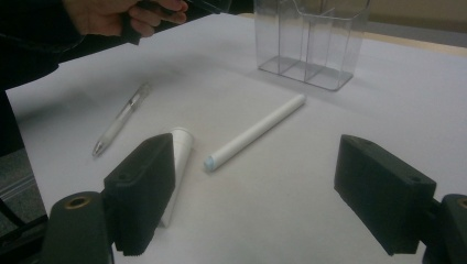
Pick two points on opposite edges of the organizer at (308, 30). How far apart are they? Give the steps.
True size ≈ 13.1 cm
Edges: (257, 45), (360, 45)
Size in pixels = 360 - 257 = 103 px
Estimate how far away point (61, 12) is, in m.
0.283
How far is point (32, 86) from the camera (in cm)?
38.9
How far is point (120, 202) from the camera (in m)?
0.065
